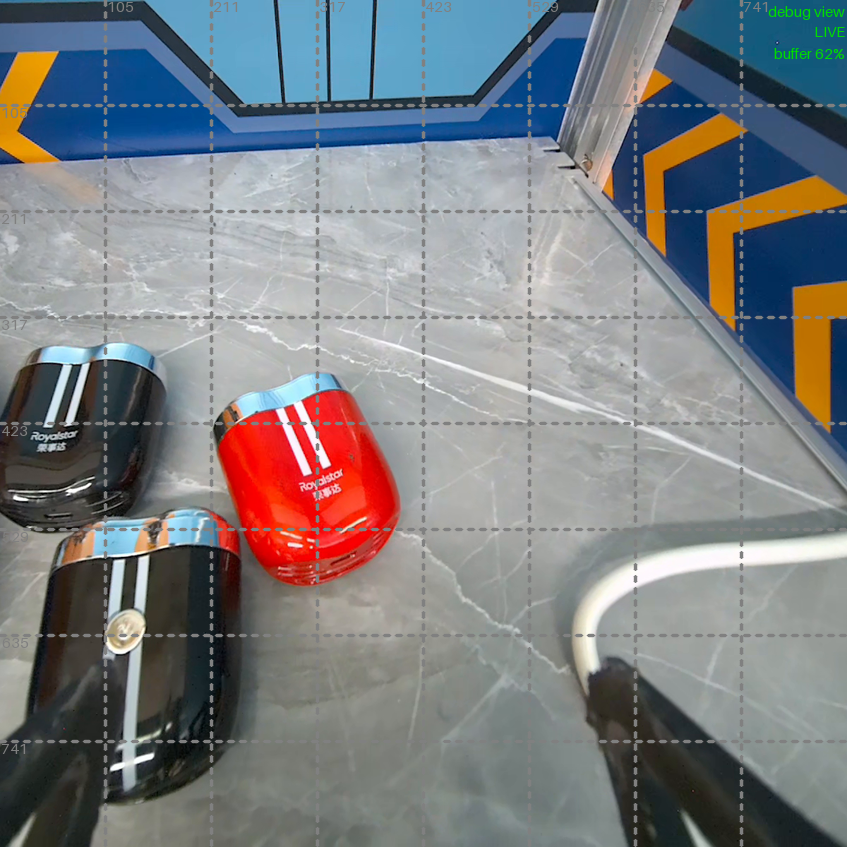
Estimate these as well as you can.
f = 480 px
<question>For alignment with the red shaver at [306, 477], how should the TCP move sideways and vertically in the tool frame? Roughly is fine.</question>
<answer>Left by 18 mm, up by 0 mm</answer>
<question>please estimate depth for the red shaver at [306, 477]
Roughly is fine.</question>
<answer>About 158 mm</answer>
